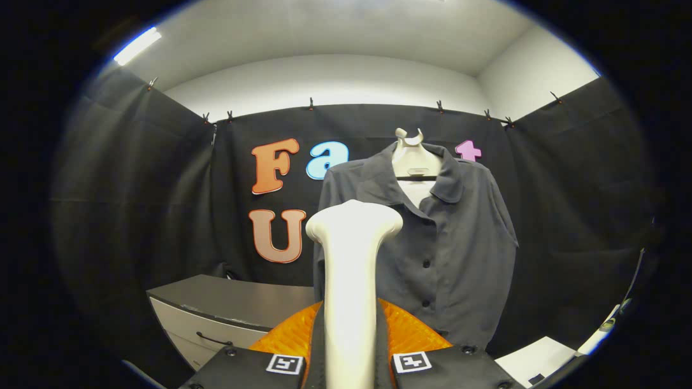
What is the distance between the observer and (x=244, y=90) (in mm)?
1401

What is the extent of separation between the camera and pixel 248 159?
1163mm

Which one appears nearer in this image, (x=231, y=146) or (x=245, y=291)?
(x=245, y=291)

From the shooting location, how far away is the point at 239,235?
1098 millimetres

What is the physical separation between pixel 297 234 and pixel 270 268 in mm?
280

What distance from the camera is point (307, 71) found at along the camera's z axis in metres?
1.461

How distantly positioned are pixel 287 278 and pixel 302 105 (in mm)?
1294

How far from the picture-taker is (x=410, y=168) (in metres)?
0.450

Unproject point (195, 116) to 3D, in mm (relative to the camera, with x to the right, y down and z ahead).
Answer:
(-946, -608, 984)

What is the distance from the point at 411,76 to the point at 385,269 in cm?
182.5

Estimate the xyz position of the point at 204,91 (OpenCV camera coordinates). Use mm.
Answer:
(-1353, -1193, 1423)

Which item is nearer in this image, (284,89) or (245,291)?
(245,291)

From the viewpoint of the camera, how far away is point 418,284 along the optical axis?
1.169ft

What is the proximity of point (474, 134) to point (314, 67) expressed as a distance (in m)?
1.401

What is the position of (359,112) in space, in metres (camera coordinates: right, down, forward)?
(0.080, -0.600, 1.229)

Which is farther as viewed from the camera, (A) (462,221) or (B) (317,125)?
(B) (317,125)

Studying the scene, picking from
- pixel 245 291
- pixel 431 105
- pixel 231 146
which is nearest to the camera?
pixel 245 291

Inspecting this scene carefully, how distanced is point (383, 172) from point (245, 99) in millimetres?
1524

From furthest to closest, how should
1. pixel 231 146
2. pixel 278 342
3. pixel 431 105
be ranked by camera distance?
pixel 431 105, pixel 231 146, pixel 278 342

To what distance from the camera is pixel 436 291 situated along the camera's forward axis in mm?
343

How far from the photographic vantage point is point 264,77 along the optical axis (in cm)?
144.1

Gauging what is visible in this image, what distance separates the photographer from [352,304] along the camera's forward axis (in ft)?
0.339

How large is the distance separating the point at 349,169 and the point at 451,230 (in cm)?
26.8
